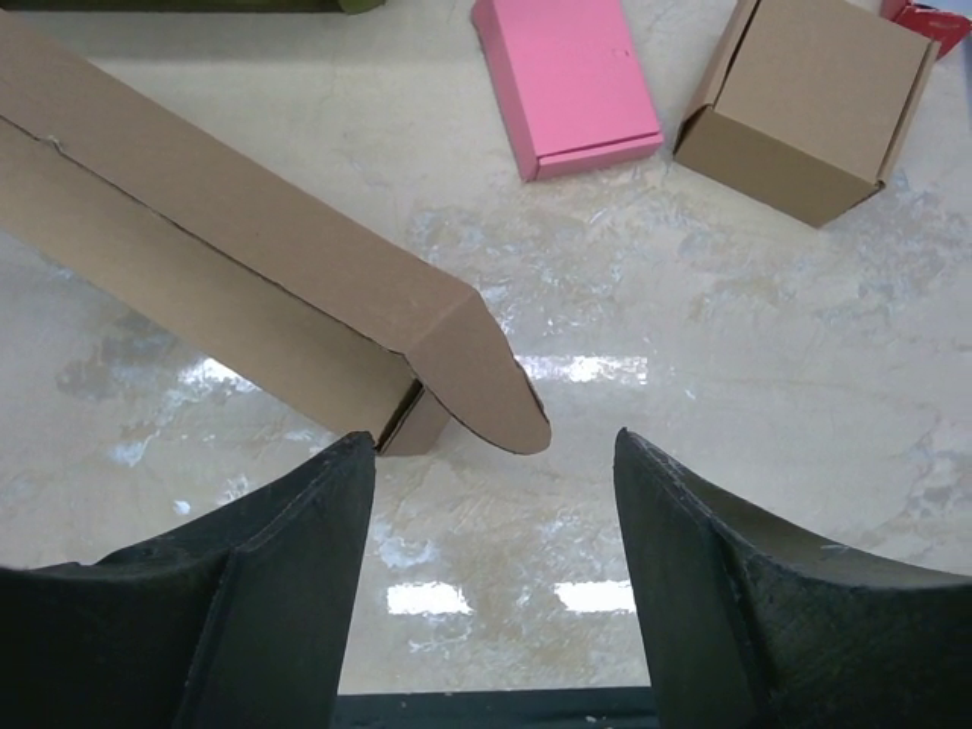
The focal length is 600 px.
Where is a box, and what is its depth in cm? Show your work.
Pixel: (372, 363)
Endpoints: (203, 348), (297, 189)
Span in pixels = sqrt((297 - 203)^2 + (348 - 189)^2) = 185 px
Actual span: about 5.8 cm
Distance from the camera = focal length * actual span / span in pixels = 600 * 5.8 / 185 = 18.8 cm
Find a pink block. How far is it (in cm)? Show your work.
Pixel: (568, 79)
Endpoints: (498, 98), (636, 55)
Span in pixels = sqrt((636 - 498)^2 + (98 - 55)^2) = 145 px
Actual span: about 9.1 cm
Distance from the camera = focal length * actual span / span in pixels = 600 * 9.1 / 145 = 37.7 cm
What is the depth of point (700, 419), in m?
0.372
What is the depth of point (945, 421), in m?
0.379
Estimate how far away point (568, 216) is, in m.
0.387
